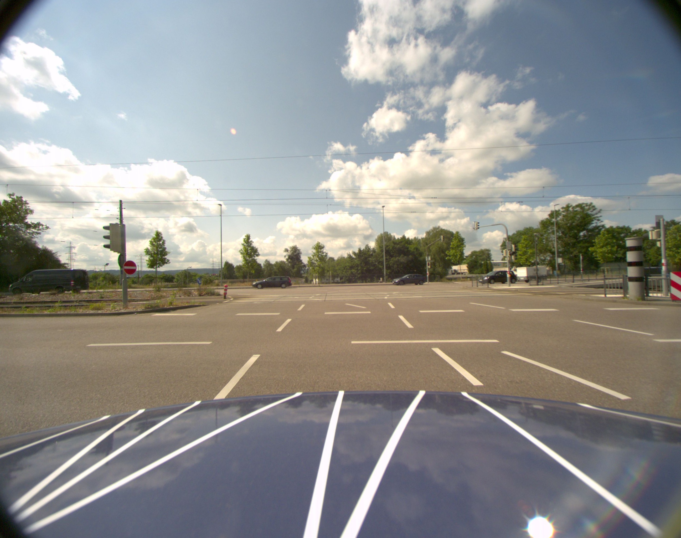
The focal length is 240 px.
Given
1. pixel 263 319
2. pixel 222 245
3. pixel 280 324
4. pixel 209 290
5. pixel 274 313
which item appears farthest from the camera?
pixel 222 245

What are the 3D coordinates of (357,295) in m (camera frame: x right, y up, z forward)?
(0.89, -1.33, 13.36)

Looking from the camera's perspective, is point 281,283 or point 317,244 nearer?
point 281,283

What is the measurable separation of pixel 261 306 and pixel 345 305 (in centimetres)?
382

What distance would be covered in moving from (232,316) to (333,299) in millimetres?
5916

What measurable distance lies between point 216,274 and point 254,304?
29.9m

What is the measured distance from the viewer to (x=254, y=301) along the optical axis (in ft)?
44.1

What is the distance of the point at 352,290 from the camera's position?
1697 centimetres

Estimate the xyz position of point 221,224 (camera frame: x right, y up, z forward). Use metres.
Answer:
(-17.87, 6.94, 35.59)

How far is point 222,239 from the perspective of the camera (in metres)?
35.6

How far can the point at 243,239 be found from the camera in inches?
1460

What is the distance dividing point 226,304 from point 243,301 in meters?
1.26

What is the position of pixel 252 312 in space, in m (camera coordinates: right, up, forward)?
(-3.53, -1.61, 9.43)

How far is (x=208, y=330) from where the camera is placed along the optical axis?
676 centimetres

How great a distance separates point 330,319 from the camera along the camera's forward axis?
7.83m

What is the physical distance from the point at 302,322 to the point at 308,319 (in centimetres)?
38

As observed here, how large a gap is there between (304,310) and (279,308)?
1319 mm

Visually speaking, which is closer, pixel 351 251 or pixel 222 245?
pixel 222 245

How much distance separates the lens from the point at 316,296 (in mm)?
15278

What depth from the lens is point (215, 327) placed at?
22.9 ft

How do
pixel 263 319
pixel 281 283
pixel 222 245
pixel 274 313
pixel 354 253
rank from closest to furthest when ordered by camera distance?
pixel 263 319 → pixel 274 313 → pixel 281 283 → pixel 222 245 → pixel 354 253

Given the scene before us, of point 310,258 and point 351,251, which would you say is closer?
point 310,258

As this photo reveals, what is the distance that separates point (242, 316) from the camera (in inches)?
345
